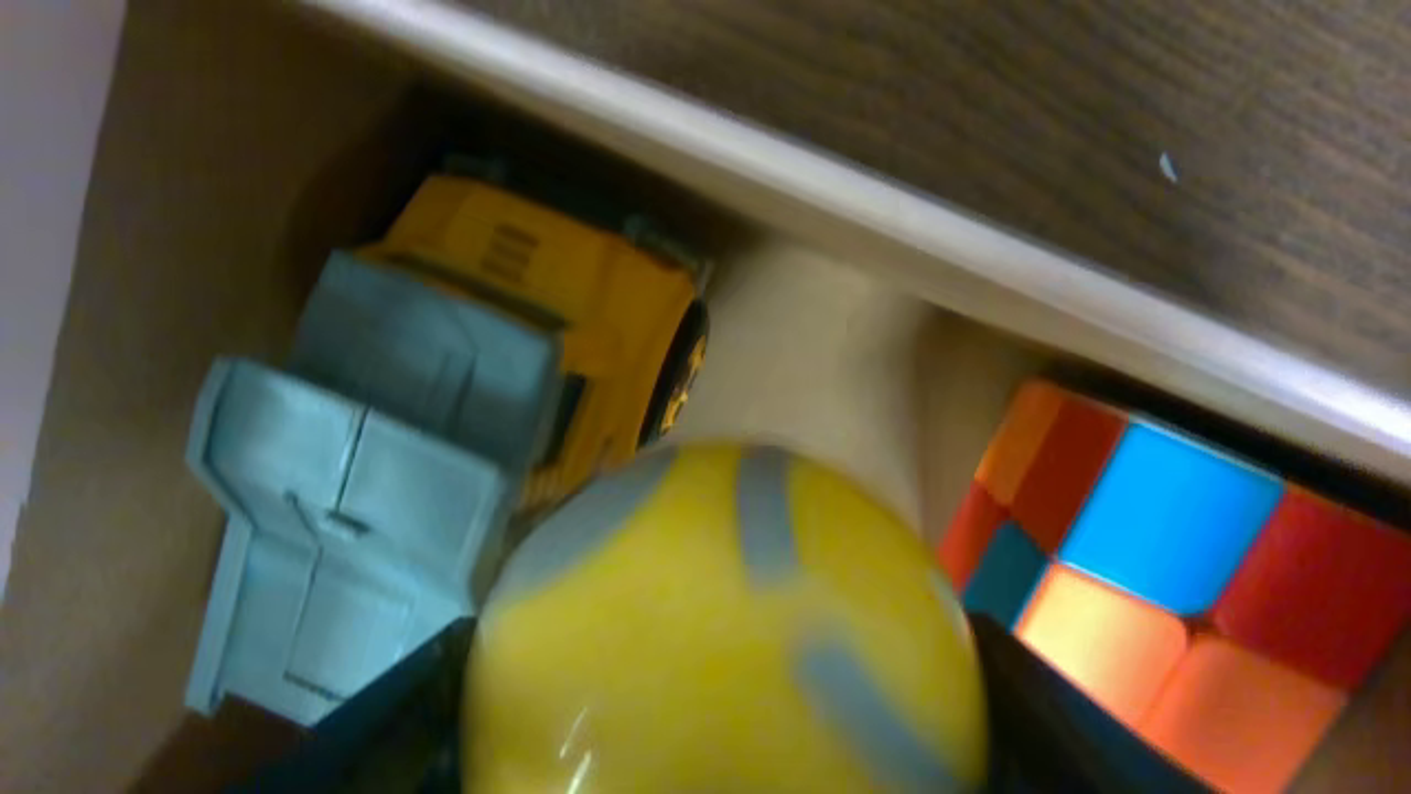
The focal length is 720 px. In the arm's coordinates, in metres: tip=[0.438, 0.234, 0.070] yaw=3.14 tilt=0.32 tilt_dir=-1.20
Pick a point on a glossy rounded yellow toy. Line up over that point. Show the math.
Glossy rounded yellow toy: at (722, 651)
Going straight down, the gripper lands at: (739, 499)
Gap right in the image: about 0.006 m (measured in the arm's xy plane; from this camera angle, the point appears left of the landing spot)
Gap up in the image: about 0.013 m (measured in the arm's xy plane; from this camera angle, the point appears below the landing spot)
Image right, in the arm's axes = (cos(yaw), sin(yaw)) = (cos(3.14), sin(3.14)) = (-1.000, 0.002)
Image up, in the arm's axes = (-sin(yaw), cos(yaw)) = (-0.002, -1.000)
Move = gap right * image right + gap up * image up = 0.006 * (-1.000, 0.002) + 0.013 * (-0.002, -1.000) = (-0.006, -0.013) m
Target = tip + move = (0.438, 0.234) + (-0.006, -0.013) = (0.432, 0.221) m
Length of the move = sqrt((-0.006)^2 + (-0.013)^2) = 0.014 m
Lined up before the move (within 0.02 m)? 0.014 < 0.02, so yes
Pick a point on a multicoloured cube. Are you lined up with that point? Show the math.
Multicoloured cube: at (1202, 587)
Going straight down, the gripper lands at: (739, 499)
Gap right in the image: about 0.075 m
Gap up in the image: about 0.003 m
Image right, in the arm's axes = (cos(yaw), sin(yaw)) = (cos(3.14), sin(3.14)) = (-1.000, 0.002)
Image up, in the arm's axes = (-sin(yaw), cos(yaw)) = (-0.002, -1.000)
Move = gap right * image right + gap up * image up = 0.075 * (-1.000, 0.002) + 0.003 * (-0.002, -1.000) = (-0.075, -0.003) m
Target = tip + move = (0.438, 0.234) + (-0.075, -0.003) = (0.363, 0.231) m
Length of the move = sqrt((-0.075)^2 + (-0.003)^2) = 0.075 m
Lined up (within 0.02 m)? 0.075 >= 0.02, so no
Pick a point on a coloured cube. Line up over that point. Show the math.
Coloured cube: at (1315, 603)
Going straight down, the gripper lands at: (739, 499)
Gap right in the image: about 0.091 m
Gap up in the image: about 0.002 m
Image right, in the arm's axes = (cos(yaw), sin(yaw)) = (cos(3.14), sin(3.14)) = (-1.000, 0.002)
Image up, in the arm's axes = (-sin(yaw), cos(yaw)) = (-0.002, -1.000)
Move = gap right * image right + gap up * image up = 0.091 * (-1.000, 0.002) + 0.002 * (-0.002, -1.000) = (-0.091, -0.002) m
Target = tip + move = (0.438, 0.234) + (-0.091, -0.002) = (0.347, 0.232) m
Length of the move = sqrt((-0.091)^2 + (-0.002)^2) = 0.091 m
Lined up before the move (within 0.02 m)? 0.091 >= 0.02, so no
